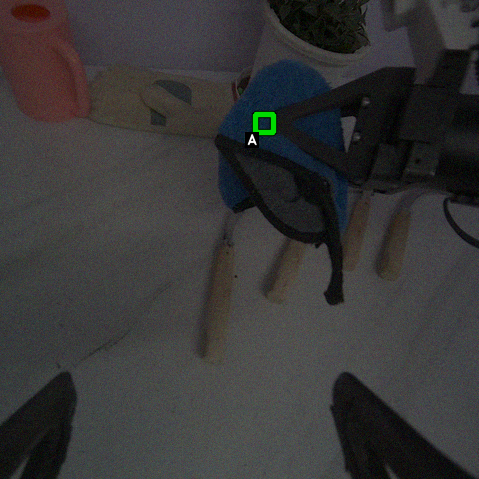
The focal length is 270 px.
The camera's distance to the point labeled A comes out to 20.9 cm.
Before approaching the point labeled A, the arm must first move 4.3 cm to the right and 6.6 cm up.
